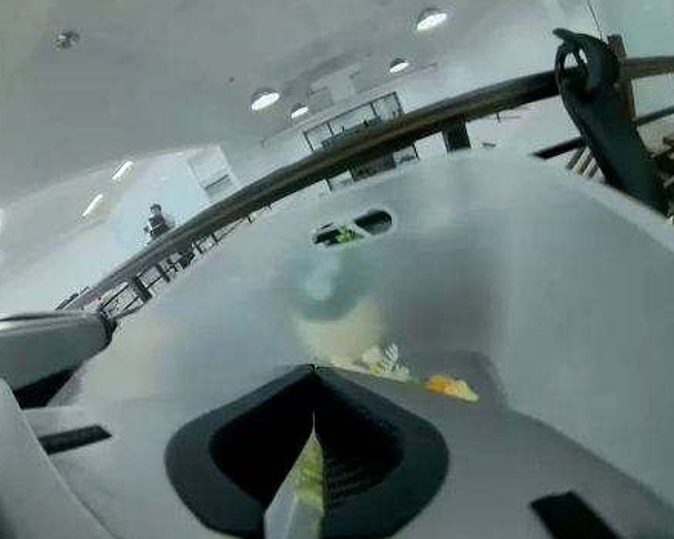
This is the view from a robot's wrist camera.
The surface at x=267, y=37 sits 102.7 in from the camera.
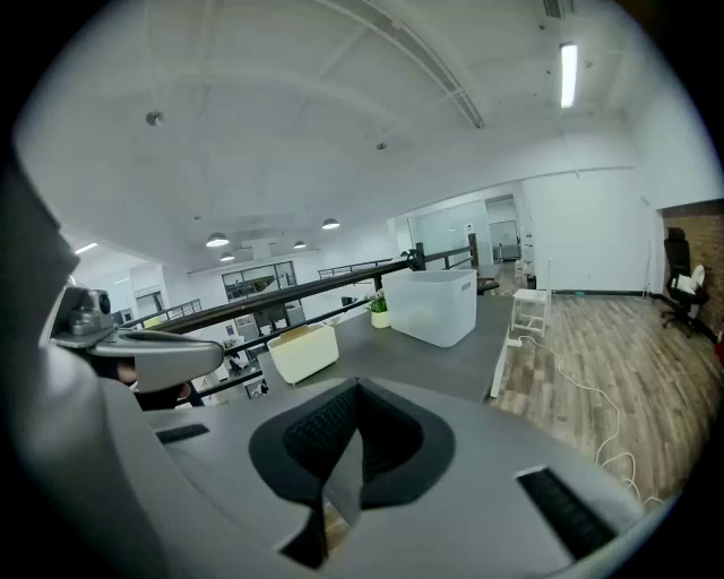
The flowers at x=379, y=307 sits 32.7 in from the camera.
